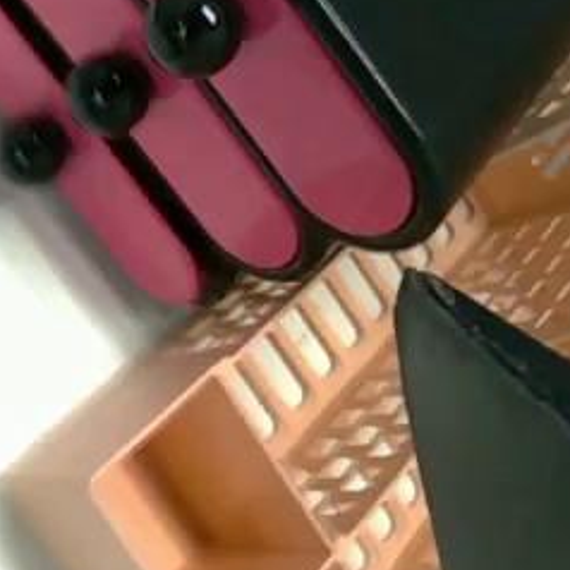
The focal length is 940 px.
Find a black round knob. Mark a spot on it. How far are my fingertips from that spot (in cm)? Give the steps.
Where the fingertips would meet: at (147, 293), depth ≈ 14.9 cm
Black round knob: at (195, 32), depth ≈ 27.3 cm
Ahead = object depth - fingertip depth = 27.3 - 14.9 = 12.4 cm
Right of the fingertips ≈ 0.9 cm
Down from the fingertips ≈ -6.2 cm
Straight-line distance = √(ahead² + right² + down²) = √(12.4² + 0.9² + (-6.2)²) = 13.9 cm
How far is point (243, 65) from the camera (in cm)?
29.3
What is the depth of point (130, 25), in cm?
31.8
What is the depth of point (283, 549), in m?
0.359
